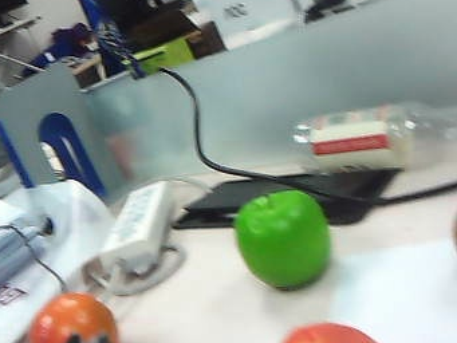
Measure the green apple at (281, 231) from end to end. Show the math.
Actual span: about 7.7 cm
Opposite edges: (273, 195), (294, 287)
Span in pixels = sqrt((294 - 273)^2 + (287 - 195)^2) = 94 px
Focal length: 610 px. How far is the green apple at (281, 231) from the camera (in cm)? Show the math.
Distance = focal length * actual span / span in pixels = 610 * 7.7 / 94 = 50.0 cm
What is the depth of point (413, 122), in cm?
59.8
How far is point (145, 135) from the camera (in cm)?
95.6
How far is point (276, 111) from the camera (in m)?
0.766
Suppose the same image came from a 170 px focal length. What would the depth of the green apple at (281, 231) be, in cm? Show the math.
Distance = focal length * actual span / span in pixels = 170 * 7.7 / 94 = 13.9 cm
